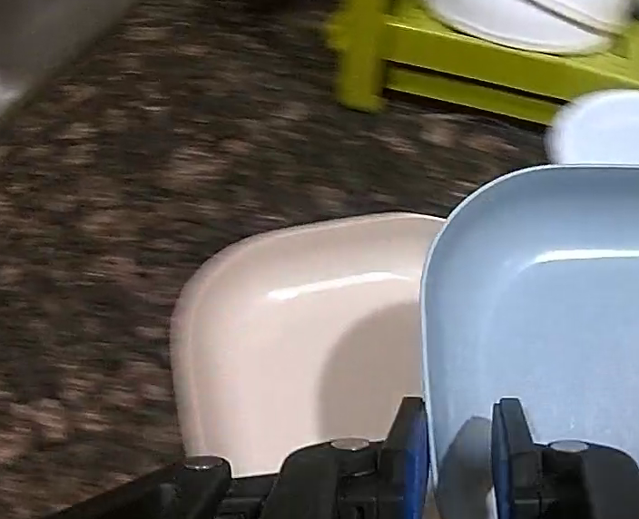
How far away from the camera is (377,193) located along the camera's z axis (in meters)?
0.343

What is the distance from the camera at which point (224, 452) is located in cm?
22.9

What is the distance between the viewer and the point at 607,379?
0.171 metres

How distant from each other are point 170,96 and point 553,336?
0.303 metres

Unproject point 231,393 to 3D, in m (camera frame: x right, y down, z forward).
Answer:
(-0.033, 0.049, 0.247)

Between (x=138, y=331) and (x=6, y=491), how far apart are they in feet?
0.294

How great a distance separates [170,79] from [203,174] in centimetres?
10.3

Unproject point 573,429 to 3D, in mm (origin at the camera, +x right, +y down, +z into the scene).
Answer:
(65, 45, 164)

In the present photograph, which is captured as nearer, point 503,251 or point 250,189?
point 503,251

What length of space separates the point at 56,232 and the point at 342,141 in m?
0.163

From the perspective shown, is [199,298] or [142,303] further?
[142,303]

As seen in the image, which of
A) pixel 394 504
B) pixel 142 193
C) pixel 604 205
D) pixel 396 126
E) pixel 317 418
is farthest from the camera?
pixel 396 126

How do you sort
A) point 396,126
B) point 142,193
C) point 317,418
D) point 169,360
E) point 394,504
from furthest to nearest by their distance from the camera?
point 396,126
point 142,193
point 169,360
point 317,418
point 394,504

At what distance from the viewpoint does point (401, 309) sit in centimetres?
27.0

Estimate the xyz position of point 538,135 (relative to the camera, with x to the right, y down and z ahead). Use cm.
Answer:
(12.8, -7.4, 38.2)

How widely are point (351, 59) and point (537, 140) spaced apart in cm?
11.9

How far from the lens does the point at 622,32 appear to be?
378 millimetres

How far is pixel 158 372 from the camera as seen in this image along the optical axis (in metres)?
0.269

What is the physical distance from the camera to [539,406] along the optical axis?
0.168 meters

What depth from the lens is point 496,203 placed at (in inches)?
7.32

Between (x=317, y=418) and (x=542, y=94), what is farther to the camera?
(x=542, y=94)

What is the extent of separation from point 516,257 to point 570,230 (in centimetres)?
1.9

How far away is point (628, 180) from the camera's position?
0.184 m
